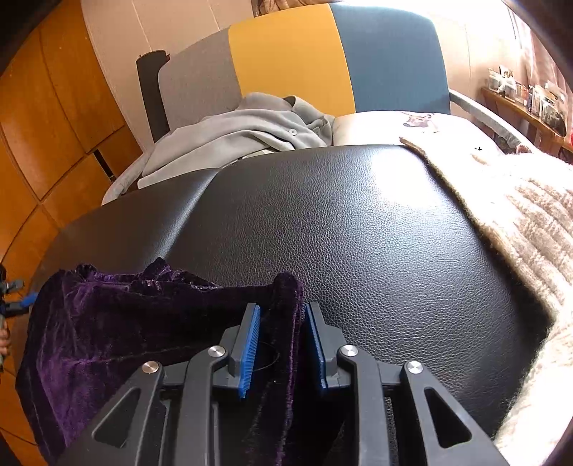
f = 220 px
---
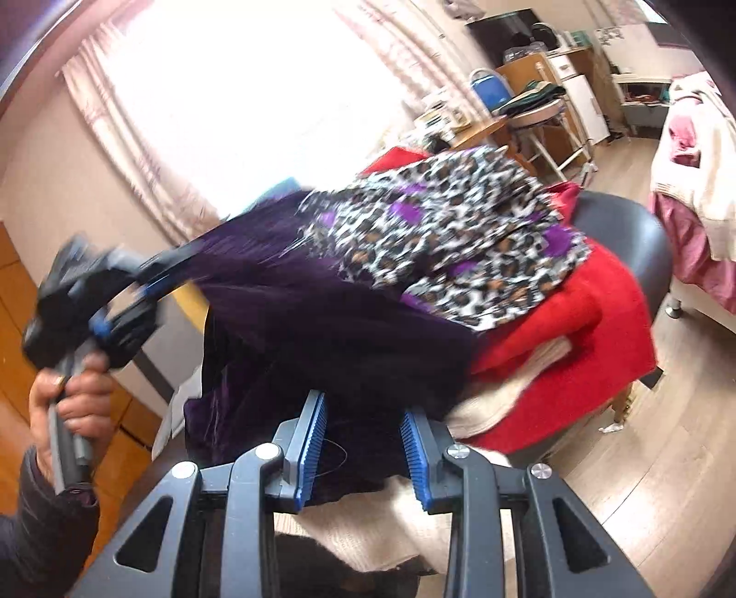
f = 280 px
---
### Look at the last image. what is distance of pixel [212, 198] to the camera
42.3 inches

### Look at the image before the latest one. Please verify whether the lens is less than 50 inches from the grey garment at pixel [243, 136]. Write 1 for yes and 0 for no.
1

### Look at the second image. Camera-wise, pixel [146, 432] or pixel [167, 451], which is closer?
pixel [167, 451]

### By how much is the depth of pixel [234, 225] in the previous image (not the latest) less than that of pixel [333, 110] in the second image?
37.5 inches

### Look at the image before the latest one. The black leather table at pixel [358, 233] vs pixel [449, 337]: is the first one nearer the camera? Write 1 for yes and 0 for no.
0

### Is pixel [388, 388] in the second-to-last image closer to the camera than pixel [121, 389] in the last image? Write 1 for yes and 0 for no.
1

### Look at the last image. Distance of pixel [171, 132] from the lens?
35.5 inches

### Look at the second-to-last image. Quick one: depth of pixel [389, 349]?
4.3 inches

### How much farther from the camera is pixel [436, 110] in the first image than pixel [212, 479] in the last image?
18.3 inches

